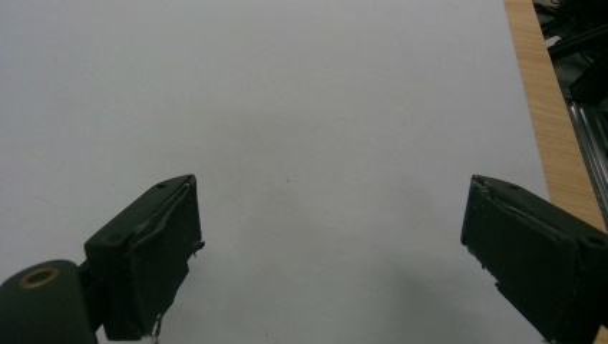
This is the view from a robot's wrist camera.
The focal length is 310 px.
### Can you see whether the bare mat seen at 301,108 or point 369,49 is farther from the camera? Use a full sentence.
Between point 369,49 and the bare mat seen at 301,108, the one that lies farther from the camera is point 369,49.

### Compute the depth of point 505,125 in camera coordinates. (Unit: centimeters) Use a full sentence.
Measured from the camera, point 505,125 is 16 centimeters away.

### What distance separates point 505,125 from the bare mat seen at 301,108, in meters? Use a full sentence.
Point 505,125 and the bare mat seen at 301,108 are 0.11 meters apart.

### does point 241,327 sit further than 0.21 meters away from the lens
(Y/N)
N

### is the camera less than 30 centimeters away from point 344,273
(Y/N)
Y

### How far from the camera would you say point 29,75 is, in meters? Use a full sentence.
In camera coordinates, point 29,75 has a depth of 0.16 meters.

